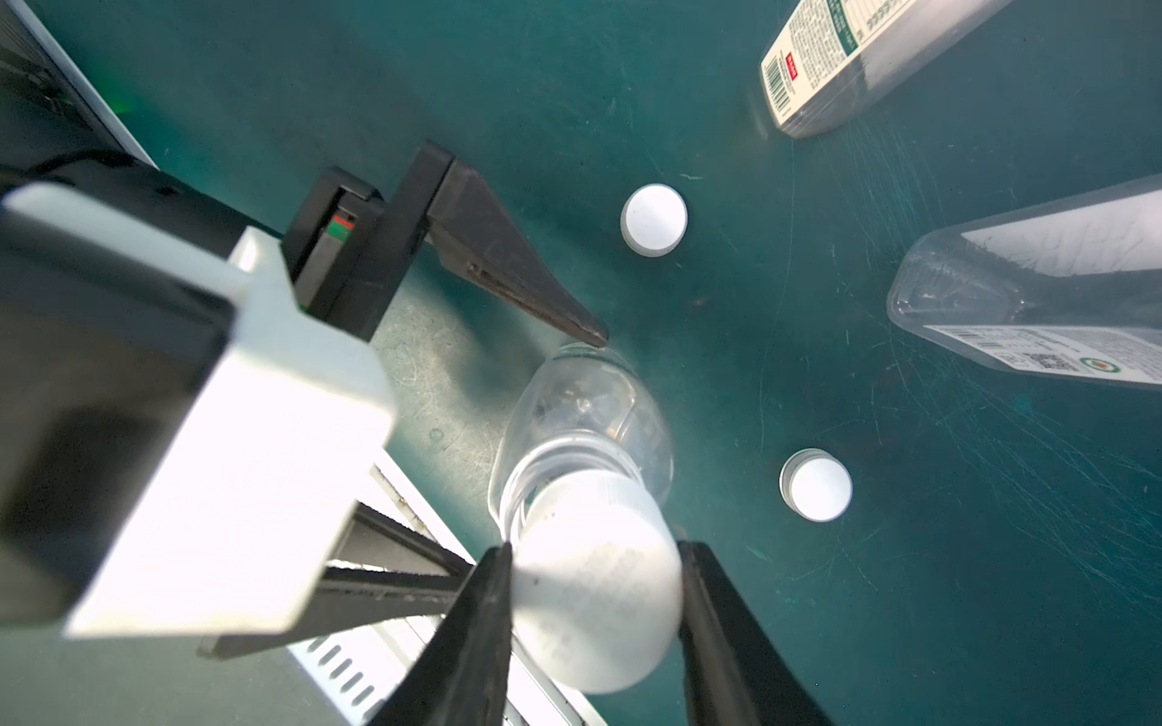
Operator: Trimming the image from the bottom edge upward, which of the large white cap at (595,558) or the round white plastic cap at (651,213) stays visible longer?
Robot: the round white plastic cap
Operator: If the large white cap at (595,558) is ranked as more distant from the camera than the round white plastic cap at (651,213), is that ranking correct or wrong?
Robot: wrong
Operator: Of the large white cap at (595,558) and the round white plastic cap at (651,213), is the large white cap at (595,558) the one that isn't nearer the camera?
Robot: no
